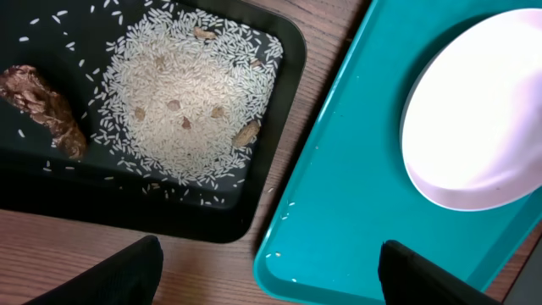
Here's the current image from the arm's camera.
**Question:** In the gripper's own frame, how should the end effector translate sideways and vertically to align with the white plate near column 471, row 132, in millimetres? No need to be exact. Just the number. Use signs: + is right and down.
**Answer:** 200, 29

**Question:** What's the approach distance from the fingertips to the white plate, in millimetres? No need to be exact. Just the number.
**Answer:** 185

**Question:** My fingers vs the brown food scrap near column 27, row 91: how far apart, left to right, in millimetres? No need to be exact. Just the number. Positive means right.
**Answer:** -168

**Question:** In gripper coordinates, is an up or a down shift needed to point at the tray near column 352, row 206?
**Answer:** down

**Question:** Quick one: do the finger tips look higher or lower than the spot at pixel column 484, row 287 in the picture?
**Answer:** higher

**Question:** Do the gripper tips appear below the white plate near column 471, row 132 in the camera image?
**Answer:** yes

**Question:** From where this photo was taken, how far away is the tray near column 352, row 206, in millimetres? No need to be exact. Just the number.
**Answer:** 289

